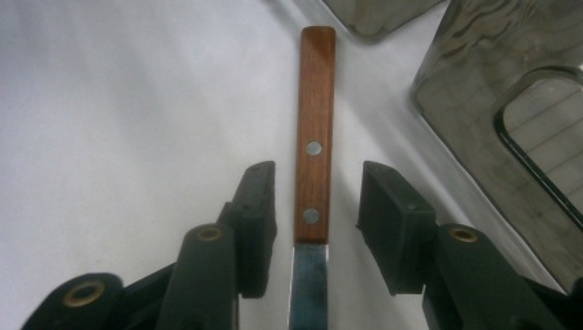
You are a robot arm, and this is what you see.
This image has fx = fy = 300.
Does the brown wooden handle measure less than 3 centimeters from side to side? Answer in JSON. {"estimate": true}
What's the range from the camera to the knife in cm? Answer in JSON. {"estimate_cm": 10.7}
